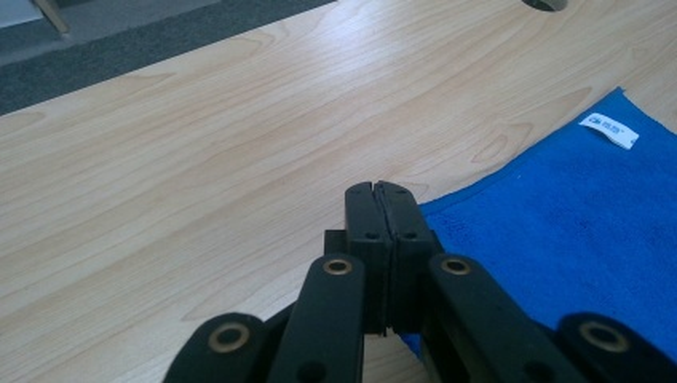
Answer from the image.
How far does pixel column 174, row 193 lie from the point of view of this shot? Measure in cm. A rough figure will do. 21
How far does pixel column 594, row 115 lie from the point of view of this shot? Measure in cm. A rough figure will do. 25
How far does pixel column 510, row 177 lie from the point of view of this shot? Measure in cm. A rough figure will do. 22
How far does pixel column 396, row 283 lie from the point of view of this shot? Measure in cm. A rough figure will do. 8
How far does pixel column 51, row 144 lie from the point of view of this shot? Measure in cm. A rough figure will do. 22
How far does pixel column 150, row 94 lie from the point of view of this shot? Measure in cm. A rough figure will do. 24
